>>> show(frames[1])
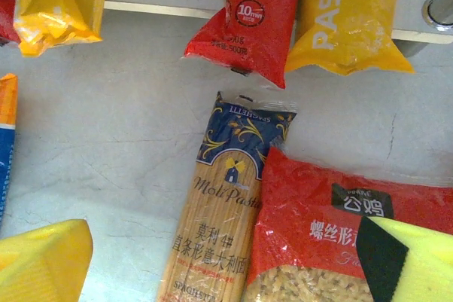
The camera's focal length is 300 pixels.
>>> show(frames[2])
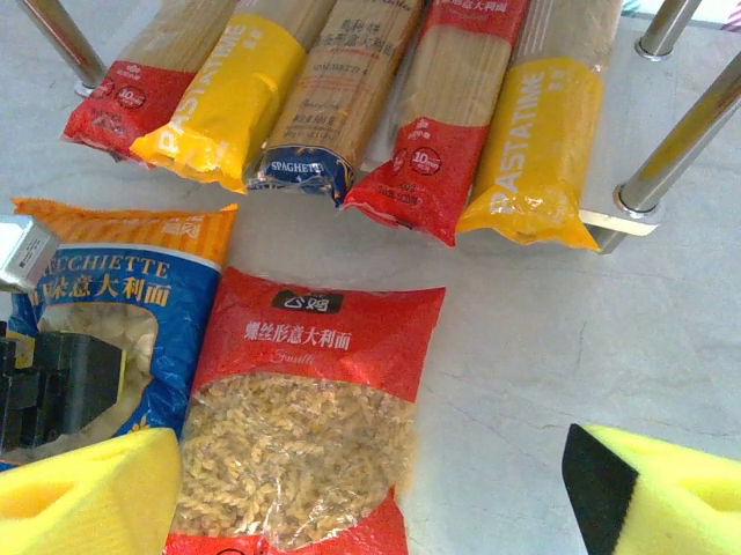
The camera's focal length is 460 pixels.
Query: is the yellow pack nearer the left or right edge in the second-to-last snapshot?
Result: left
